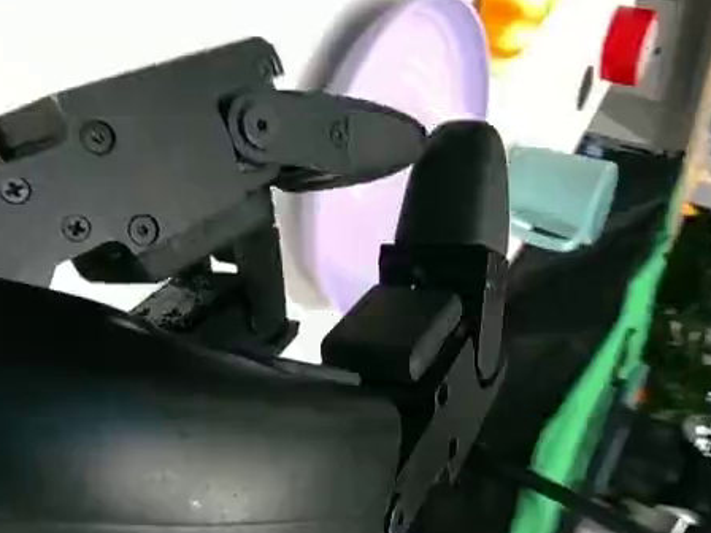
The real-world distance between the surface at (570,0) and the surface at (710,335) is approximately 391 cm.
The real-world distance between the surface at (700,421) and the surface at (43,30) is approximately 463 cm.
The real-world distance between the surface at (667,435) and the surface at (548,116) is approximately 358 cm.
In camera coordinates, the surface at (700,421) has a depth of 398 cm.
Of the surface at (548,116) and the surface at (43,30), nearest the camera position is the surface at (43,30).
